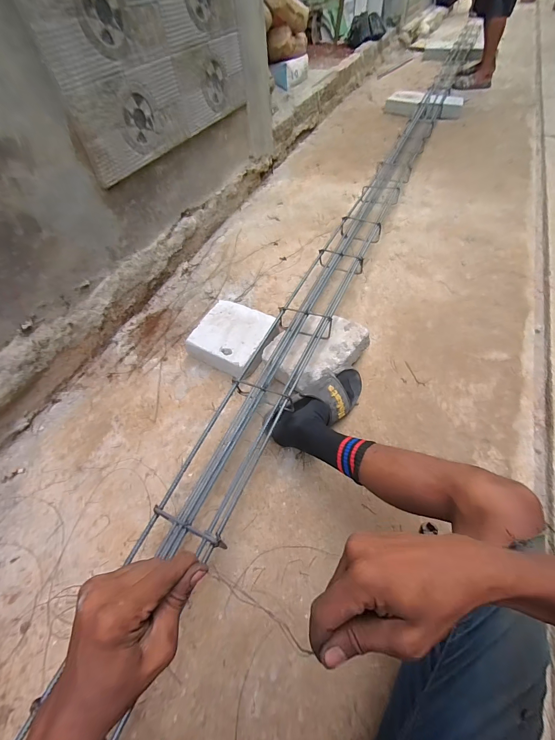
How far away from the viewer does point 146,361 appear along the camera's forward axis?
3.268ft

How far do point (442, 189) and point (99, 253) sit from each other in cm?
150.4

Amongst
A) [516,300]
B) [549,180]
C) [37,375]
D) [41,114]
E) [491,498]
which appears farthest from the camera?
[549,180]

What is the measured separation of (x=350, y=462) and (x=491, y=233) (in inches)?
48.55

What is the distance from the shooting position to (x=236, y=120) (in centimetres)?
130.7

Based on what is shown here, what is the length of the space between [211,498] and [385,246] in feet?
3.62

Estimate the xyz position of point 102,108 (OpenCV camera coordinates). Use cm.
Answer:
(-44.1, -65.6, 81.1)

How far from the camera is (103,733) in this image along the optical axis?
0.21 metres

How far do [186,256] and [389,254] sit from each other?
30.76 inches

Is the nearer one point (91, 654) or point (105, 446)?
point (91, 654)

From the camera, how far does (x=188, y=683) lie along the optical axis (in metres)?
0.56

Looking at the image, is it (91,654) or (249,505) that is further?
(249,505)

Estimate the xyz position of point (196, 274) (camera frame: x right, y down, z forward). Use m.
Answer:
(-0.312, -0.369, 1.239)

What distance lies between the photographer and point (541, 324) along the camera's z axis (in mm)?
980

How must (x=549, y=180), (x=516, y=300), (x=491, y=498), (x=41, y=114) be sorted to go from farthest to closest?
(x=549, y=180), (x=516, y=300), (x=41, y=114), (x=491, y=498)

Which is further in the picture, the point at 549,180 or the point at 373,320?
the point at 549,180

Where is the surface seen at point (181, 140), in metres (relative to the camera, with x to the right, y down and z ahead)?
(-0.321, -0.768, 1.079)

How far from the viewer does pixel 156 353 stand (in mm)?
1011

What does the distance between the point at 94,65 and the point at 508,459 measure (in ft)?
4.41

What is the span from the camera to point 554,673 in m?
0.54

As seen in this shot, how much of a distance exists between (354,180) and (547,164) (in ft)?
3.24

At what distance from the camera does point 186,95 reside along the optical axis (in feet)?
3.41

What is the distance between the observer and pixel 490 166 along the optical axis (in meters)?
1.64
